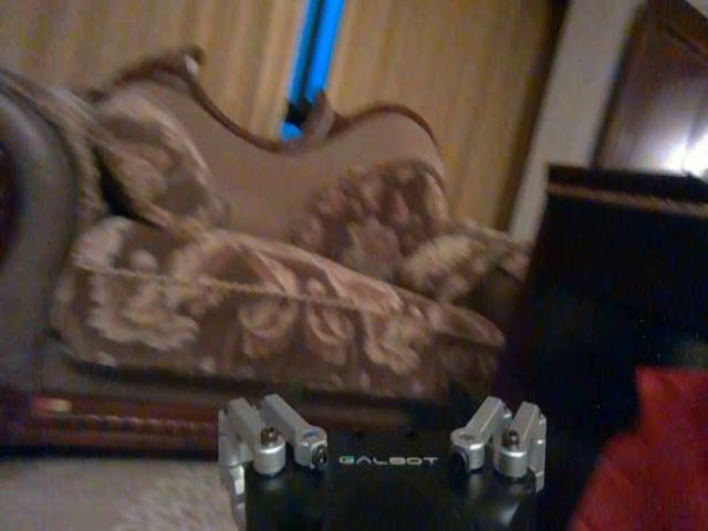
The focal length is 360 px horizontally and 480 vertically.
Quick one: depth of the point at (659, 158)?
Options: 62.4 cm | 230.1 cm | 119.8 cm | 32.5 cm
230.1 cm

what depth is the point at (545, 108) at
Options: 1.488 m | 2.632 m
2.632 m

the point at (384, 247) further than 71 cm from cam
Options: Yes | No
Yes

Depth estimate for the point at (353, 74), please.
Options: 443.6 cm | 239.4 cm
239.4 cm

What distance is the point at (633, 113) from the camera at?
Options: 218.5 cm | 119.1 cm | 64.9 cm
218.5 cm

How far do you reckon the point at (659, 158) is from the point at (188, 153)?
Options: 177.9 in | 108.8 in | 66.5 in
108.8 in

